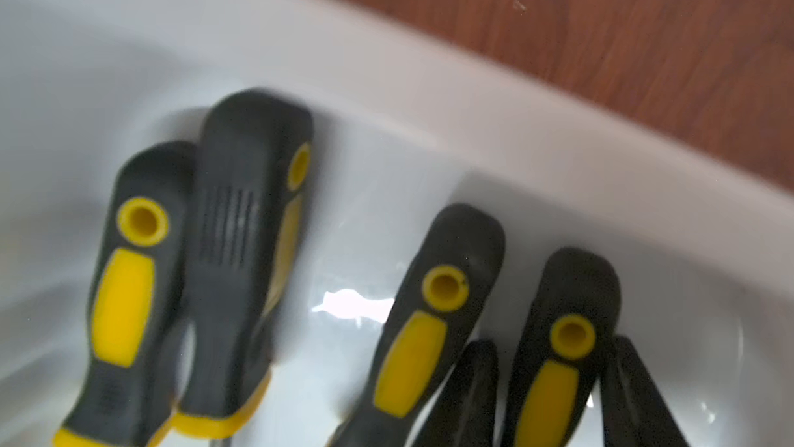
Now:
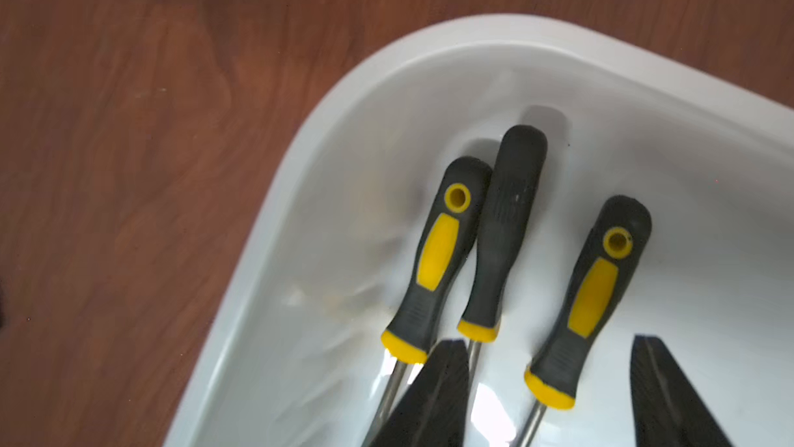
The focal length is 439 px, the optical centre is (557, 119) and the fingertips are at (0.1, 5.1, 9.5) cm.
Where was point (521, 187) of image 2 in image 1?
[248, 205]
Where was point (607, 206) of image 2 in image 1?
[436, 224]
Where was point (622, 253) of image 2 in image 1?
[453, 304]
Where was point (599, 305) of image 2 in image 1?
[420, 375]
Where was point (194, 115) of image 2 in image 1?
out of view
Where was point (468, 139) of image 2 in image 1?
[172, 110]
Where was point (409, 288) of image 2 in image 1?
[91, 365]
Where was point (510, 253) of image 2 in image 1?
[252, 303]
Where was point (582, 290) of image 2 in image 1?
[392, 356]
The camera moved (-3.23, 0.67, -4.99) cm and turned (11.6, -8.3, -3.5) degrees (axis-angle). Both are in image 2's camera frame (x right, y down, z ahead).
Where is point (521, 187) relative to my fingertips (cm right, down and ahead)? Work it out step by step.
Same point in image 1: (248, 205)
Lens distortion: small
Corrected for the turn = (248, 205) rotated by (-11.6, 8.3, 3.5) degrees = (314, 273)
Parallax in x = 314 - 521 = -207 px
Pixels from centre = 314 - 557 = -243 px
Depth = (focal length * move right - pixels from centre * move ahead) / parallax = (439 * (-3.23) - (-243) * (-4.99)) / (-207) = (-1417.97 - 1212.57) / (-207) = -2630.54 / (-207) = 12.7 cm
Right of the camera = (x - centre x) * depth / focal length = (521 - 557) * 12.7 / 439 = -1.0 cm
Down from the camera = (y - centre y) * depth / focal length = (187 - 119) * 12.7 / 439 = 2.0 cm
Offset = (right, down, depth) - fingertips = (-1.0, 2.0, 12.7) - (0.1, 5.1, 9.5) = (-1.1, -3.1, 3.2) cm
Between the fingers? no
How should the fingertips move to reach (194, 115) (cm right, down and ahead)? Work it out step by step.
Same point in image 1: out of view, so can't triangulate
Estimated depth ~ 15.7 cm
Right of the camera = (x - centre x) * depth / focal length = (194 - 557) * 15.7 / 439 = -13.0 cm
Down from the camera = (y - centre y) * depth / focal length = (115 - 119) * 15.7 / 439 = -0.1 cm
Offset = (right, down, depth) - fingertips = (-13.0, -0.1, 15.7) - (0.1, 5.1, 9.5) = (-13.1, -5.2, 6.2) cm
Between the fingers? no
